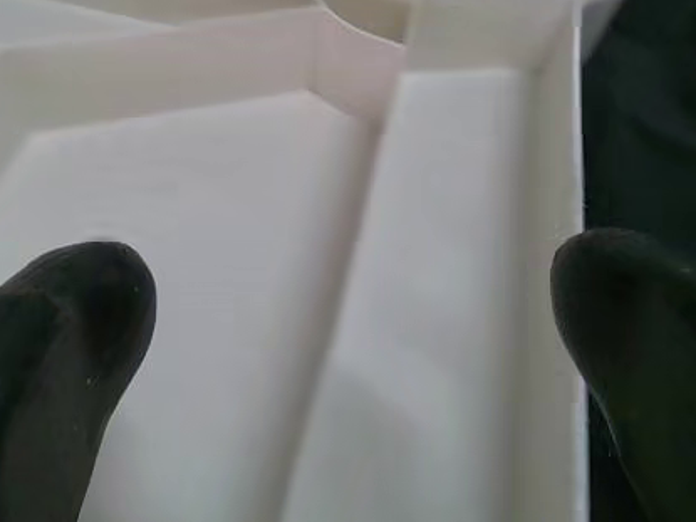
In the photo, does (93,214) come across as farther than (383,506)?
Yes

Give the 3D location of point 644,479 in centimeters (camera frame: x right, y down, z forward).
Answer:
(3.5, 2.6, 8.5)

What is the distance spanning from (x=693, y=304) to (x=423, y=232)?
0.320ft

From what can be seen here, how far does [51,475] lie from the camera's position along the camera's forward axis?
2.71 inches

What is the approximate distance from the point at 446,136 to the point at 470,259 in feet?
0.155

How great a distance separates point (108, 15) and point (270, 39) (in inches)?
2.44

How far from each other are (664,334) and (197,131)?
0.151 meters

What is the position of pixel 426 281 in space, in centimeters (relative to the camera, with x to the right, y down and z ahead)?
(1.8, 0.4, 16.2)

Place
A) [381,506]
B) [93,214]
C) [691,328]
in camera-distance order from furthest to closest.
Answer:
[93,214]
[381,506]
[691,328]

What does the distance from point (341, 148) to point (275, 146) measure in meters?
0.019

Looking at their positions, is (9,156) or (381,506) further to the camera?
(9,156)

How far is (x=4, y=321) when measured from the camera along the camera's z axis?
6.8 centimetres

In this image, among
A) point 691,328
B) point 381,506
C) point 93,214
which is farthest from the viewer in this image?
point 93,214

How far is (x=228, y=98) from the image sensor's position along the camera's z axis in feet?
0.677

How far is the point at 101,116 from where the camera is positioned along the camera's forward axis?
0.197 meters

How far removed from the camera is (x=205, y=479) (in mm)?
134

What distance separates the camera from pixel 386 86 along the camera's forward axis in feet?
0.703

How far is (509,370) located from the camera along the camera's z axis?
149mm

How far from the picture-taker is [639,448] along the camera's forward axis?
86mm

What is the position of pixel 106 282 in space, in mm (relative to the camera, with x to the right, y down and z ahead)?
(-30, 3, 85)

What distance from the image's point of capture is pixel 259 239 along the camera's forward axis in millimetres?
177

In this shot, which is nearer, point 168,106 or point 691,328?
point 691,328

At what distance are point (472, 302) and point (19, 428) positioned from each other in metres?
0.114
